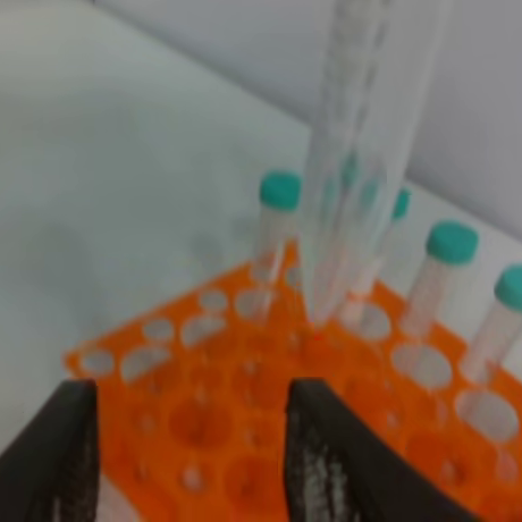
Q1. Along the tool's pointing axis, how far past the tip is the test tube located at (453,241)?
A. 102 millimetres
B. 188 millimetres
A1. B

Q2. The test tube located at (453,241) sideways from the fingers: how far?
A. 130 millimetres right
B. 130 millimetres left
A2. A

